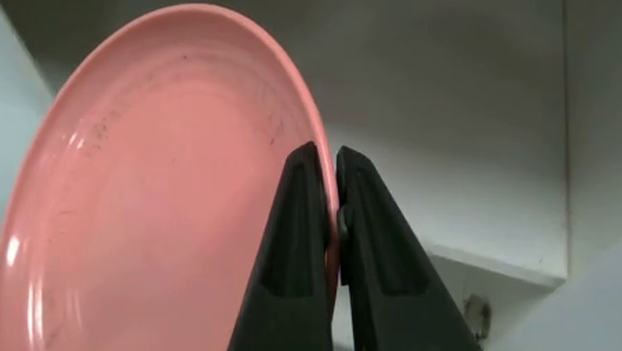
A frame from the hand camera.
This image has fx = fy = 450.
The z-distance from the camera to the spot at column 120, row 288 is 16 cm.
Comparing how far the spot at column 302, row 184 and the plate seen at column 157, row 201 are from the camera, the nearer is the spot at column 302, row 184.
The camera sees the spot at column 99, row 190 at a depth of 18 cm.
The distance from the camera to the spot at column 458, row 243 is 30 cm.
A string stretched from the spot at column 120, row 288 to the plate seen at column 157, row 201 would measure 3 cm.
